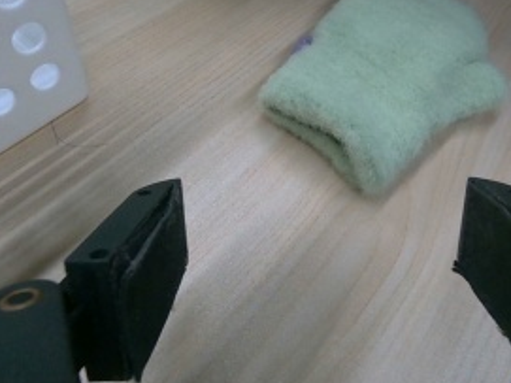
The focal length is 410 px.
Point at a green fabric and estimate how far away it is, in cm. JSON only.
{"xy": [393, 74], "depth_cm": 16.3}
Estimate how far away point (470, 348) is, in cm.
12.9
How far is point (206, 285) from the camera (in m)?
0.124
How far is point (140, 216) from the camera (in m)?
0.077
